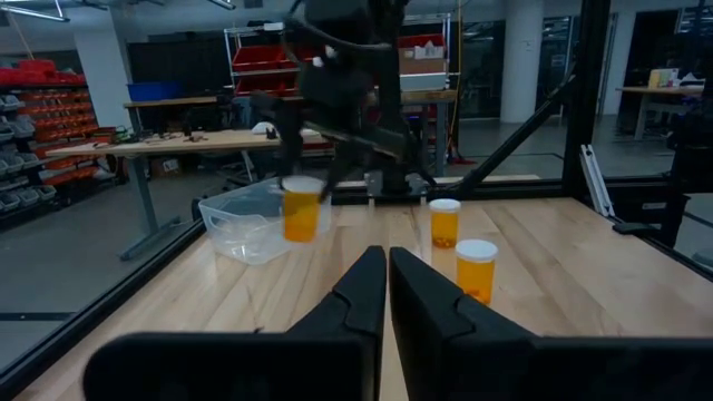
Check the distance from my fingertips to the round white cap near <301, 184>. In metres, please. Round it. Return JSON. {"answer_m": 0.31}
